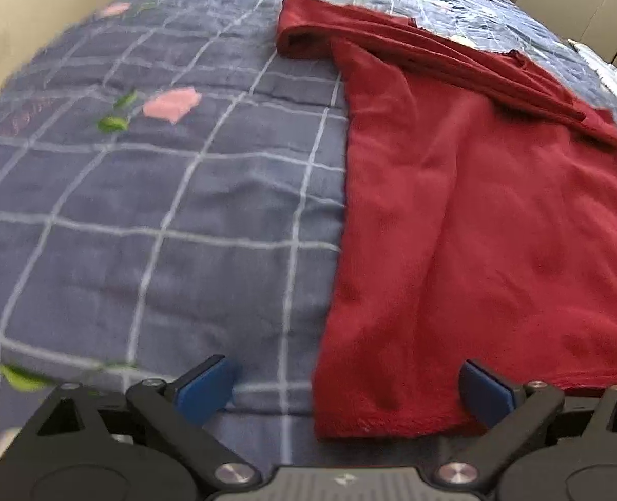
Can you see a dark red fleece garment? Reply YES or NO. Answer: YES
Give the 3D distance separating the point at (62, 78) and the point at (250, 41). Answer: 7.6 inches
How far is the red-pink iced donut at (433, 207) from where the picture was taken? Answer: I can't find the red-pink iced donut in this picture.
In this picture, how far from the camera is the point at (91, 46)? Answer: 12.0 inches
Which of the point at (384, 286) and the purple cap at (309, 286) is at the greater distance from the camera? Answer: I don't see the purple cap anywhere in the frame.
